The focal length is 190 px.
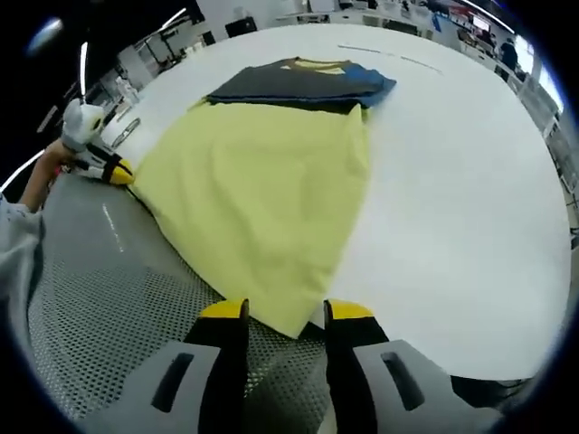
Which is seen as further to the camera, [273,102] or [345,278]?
[273,102]

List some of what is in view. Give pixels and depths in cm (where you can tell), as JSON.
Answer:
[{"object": "yellow-green garment", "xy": [262, 190], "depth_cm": 17.7}, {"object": "white table", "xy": [452, 181]}]

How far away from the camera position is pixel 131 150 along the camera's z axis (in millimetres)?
344

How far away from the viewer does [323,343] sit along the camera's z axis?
11.2cm

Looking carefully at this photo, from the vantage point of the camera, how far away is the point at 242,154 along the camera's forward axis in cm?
20.8

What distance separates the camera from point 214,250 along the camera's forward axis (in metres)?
0.162

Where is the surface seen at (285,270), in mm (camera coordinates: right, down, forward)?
(-1, 40, 139)

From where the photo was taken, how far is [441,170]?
144 millimetres

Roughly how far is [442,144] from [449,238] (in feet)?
0.393

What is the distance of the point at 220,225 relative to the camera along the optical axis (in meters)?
0.172

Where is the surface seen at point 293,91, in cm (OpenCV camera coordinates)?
(1.0, -18.9, 24.4)

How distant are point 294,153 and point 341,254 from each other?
0.368 feet

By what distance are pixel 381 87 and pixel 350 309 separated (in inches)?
11.39

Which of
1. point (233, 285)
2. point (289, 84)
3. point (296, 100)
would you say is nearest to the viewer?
point (233, 285)

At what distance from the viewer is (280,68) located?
1.029 feet

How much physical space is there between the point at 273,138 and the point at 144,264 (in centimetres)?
21.6

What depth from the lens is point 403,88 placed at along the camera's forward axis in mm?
216

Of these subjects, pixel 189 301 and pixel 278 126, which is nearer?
pixel 189 301
